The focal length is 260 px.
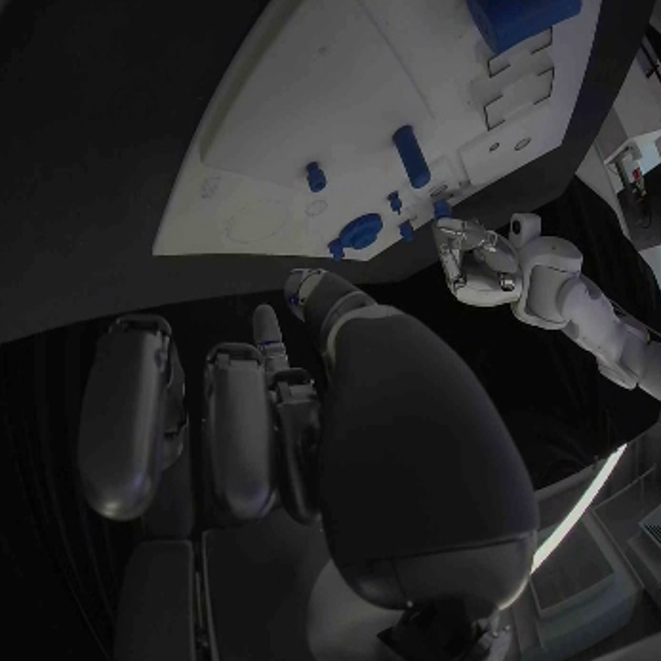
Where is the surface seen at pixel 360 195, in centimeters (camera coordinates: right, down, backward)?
(3.3, -11.9, -26.5)

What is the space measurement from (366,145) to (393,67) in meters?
0.059

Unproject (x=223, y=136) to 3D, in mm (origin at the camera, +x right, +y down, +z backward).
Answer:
(-58, -86, -119)

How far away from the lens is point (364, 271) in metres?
0.597

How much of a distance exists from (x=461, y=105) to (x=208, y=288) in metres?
0.337

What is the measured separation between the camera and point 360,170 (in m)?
0.198

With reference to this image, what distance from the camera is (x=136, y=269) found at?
0.210 metres

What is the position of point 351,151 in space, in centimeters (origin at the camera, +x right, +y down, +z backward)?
(1.5, -10.7, -17.3)

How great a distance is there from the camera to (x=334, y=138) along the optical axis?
15.5 centimetres

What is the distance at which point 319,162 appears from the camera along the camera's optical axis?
17.3 centimetres

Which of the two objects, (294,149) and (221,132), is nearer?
(221,132)

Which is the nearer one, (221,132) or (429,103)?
(221,132)

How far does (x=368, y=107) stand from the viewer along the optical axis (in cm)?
13.9

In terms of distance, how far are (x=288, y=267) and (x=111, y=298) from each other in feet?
0.800

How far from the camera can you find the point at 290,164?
0.164 m

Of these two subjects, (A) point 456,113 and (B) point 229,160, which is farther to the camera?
(A) point 456,113

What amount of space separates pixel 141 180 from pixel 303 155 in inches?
4.42

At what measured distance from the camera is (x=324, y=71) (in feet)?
0.350

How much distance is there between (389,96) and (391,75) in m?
0.015

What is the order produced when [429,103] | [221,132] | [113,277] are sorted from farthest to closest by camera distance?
[113,277], [429,103], [221,132]

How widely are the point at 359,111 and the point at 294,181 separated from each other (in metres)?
0.065

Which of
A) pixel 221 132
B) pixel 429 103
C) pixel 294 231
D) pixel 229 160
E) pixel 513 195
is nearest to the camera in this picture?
pixel 221 132

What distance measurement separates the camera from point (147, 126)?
106 millimetres
